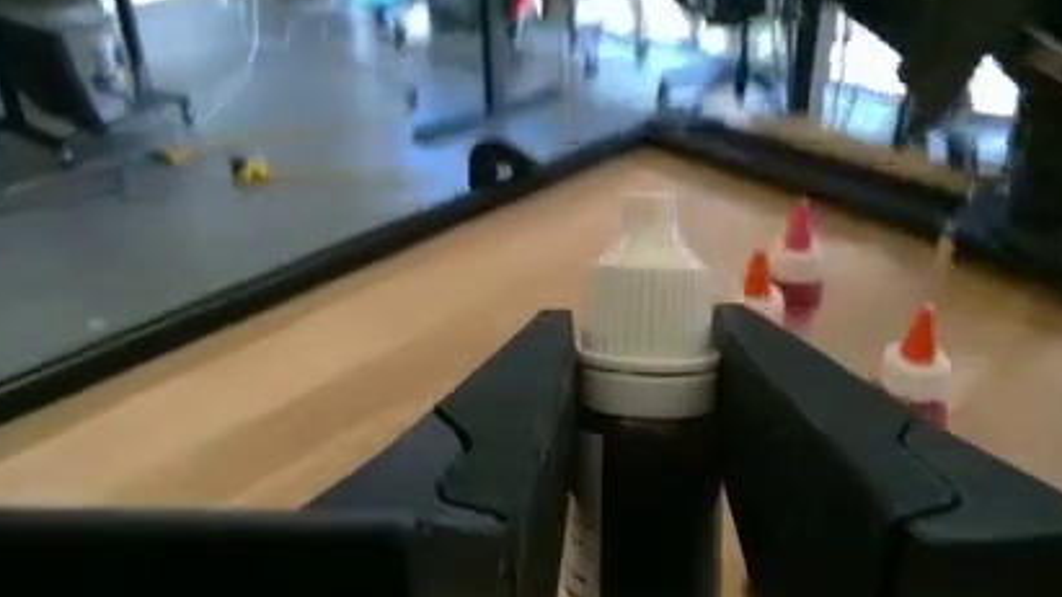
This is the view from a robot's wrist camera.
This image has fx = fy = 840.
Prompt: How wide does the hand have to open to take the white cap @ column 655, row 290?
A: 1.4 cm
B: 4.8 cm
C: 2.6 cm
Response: A: 1.4 cm

